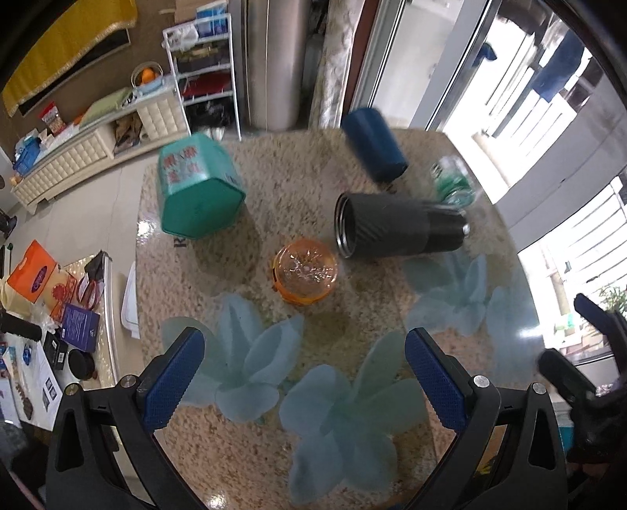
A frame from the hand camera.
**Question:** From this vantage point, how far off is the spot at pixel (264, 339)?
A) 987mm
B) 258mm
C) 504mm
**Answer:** B

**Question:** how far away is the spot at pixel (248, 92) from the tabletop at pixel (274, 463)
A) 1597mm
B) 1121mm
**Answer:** A

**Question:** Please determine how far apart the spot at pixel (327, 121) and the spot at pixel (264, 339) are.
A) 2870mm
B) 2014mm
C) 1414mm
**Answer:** C

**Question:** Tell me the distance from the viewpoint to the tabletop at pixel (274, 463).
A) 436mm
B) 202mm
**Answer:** B

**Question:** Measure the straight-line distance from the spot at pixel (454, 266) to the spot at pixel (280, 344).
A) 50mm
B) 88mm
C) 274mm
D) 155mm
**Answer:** C

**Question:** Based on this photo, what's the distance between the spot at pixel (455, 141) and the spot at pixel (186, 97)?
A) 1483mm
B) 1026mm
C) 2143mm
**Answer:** C

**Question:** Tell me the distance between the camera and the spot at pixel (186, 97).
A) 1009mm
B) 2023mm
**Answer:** A

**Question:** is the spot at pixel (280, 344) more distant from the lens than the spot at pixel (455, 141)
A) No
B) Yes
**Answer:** A

